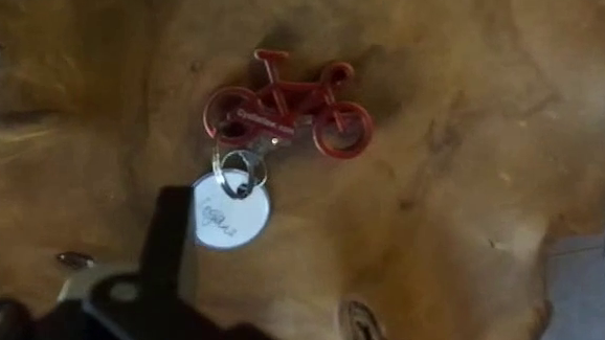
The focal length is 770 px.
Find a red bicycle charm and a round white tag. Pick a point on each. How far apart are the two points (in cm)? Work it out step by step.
Red bicycle charm: pixel (245, 113), depth: about 25.7 cm
Round white tag: pixel (231, 218), depth: about 27.4 cm
Offset in the image plane: about 3.7 cm
Depth offset = 27.4 - 25.7 = 1.7 cm
Straight-line distance = sqrt(offset in the image plane^2 + depth offset^2) = sqrt(3.7^2 + 1.7^2) = 4.1 cm
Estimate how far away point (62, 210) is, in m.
0.253
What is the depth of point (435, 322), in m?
0.271
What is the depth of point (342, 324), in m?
0.265
